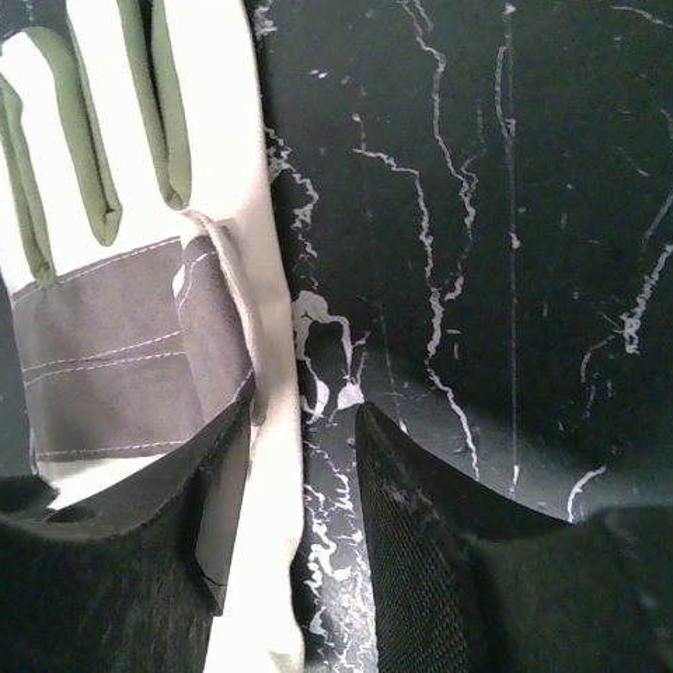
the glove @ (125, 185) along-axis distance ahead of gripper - 0.084 m
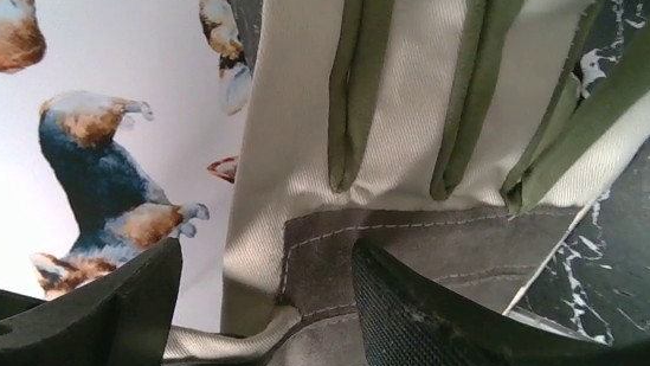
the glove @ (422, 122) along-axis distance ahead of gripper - 0.018 m
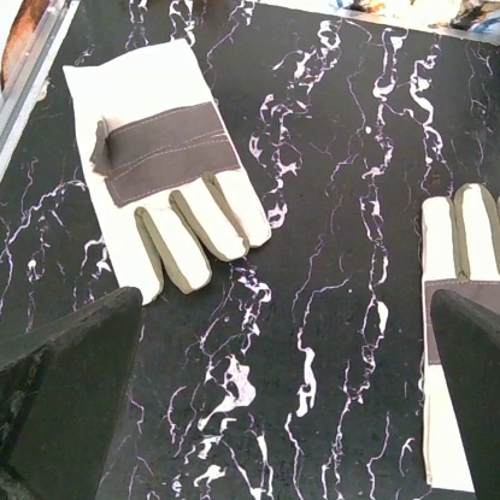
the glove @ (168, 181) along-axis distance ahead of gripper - 0.222 m
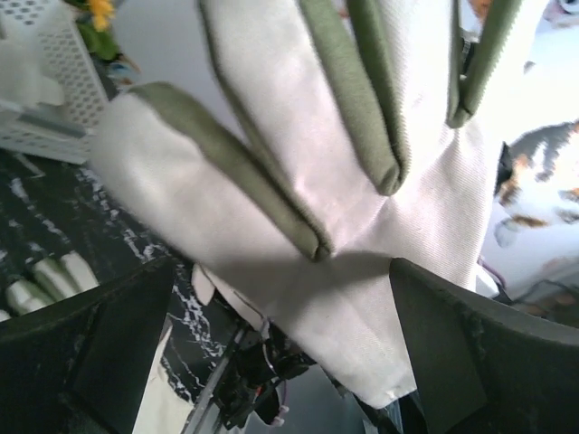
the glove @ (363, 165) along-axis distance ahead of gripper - 0.011 m
